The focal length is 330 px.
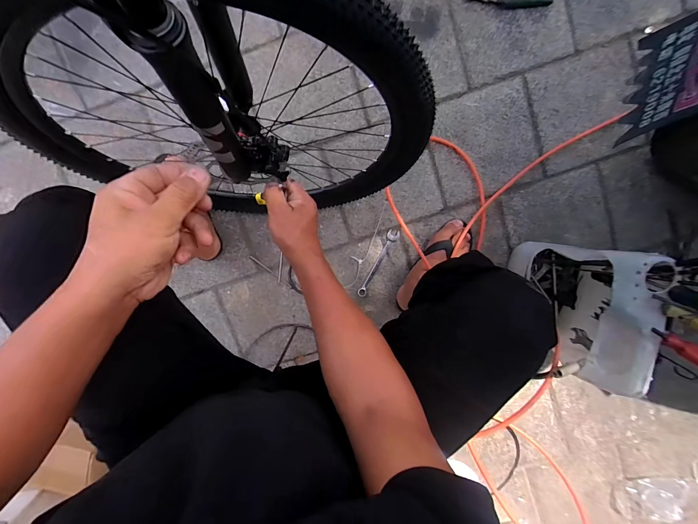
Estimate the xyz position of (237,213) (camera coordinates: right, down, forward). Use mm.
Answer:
(-283, -123, 823)

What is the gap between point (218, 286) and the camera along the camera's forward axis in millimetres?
854

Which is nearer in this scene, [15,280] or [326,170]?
[15,280]

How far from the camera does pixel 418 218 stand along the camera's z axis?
2.676ft

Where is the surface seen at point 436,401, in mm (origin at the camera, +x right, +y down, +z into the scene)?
(106, 168, 392)

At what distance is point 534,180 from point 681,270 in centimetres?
37.0

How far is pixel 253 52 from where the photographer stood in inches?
29.57

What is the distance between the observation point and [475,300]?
382mm

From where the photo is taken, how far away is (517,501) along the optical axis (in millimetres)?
914

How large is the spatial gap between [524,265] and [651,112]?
1.133 ft

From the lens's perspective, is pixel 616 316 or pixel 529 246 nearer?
pixel 616 316

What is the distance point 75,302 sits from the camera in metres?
0.263

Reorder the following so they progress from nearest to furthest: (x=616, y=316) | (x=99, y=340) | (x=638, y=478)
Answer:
(x=99, y=340)
(x=616, y=316)
(x=638, y=478)

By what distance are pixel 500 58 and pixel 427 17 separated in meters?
0.189

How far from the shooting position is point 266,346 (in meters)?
0.865

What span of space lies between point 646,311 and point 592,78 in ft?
1.797

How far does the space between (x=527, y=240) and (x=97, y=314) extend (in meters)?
0.843

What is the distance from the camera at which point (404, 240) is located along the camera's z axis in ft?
2.702

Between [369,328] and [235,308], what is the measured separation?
560mm

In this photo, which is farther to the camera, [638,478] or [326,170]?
[638,478]

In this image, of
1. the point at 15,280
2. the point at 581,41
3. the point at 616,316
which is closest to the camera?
the point at 15,280

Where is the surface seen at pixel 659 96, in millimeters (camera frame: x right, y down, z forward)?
(546, -291, 571)

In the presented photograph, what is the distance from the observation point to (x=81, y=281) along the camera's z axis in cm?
26.5
